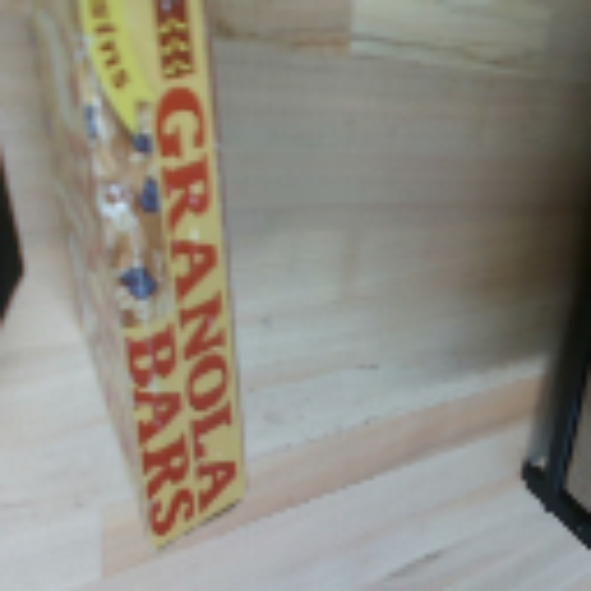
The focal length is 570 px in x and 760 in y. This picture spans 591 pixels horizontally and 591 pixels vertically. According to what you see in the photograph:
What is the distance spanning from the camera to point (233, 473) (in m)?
0.193

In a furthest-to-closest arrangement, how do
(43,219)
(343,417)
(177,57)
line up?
(343,417) > (43,219) > (177,57)

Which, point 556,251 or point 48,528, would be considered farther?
point 556,251

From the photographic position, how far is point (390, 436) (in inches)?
16.67

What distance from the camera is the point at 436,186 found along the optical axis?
38.8 cm

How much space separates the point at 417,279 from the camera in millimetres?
400

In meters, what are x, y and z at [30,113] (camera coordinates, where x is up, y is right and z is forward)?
(0.060, -0.118, 0.255)

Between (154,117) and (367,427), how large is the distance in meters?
0.286

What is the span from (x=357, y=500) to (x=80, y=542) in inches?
7.68

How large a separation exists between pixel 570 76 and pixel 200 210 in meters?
0.356

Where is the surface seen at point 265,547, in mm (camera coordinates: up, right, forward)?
(-128, -21, 388)

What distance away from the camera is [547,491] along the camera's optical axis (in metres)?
0.516

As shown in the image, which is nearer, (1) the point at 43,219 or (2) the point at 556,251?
(1) the point at 43,219

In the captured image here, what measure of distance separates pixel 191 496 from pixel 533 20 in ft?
1.116

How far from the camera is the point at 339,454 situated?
0.402 m

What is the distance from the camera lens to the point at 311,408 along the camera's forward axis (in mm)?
379

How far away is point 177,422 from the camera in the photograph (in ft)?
0.586
